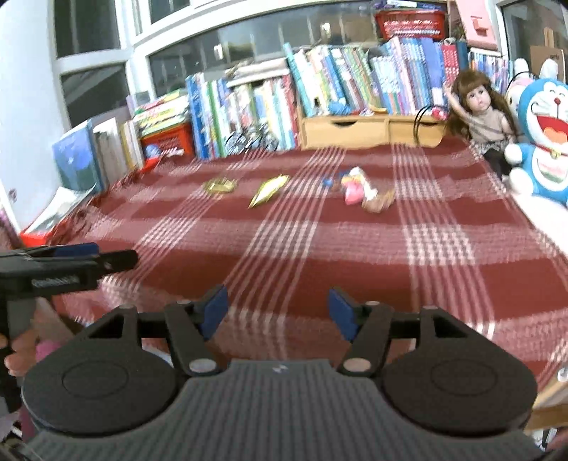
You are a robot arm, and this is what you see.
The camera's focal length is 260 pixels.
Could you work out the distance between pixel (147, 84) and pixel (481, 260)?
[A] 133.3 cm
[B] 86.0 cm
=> [A] 133.3 cm
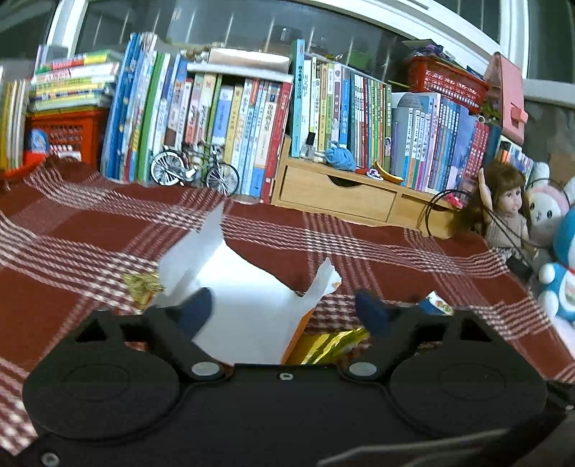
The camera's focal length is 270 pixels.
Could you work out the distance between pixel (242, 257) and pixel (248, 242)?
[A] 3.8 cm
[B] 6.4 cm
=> [A] 3.8 cm
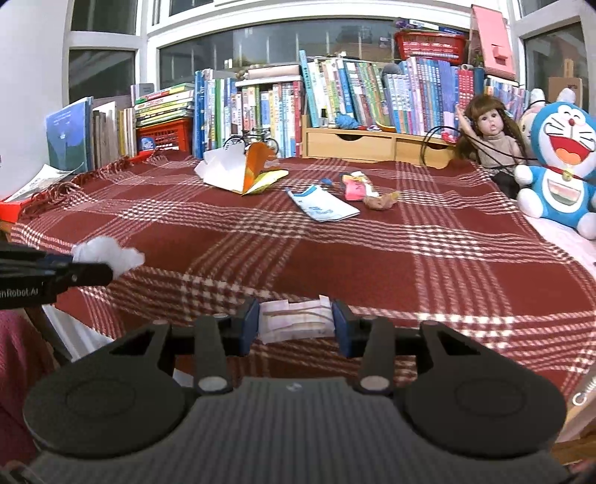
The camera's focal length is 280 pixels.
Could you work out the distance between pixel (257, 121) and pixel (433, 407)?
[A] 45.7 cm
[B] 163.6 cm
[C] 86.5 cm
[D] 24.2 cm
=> [C] 86.5 cm
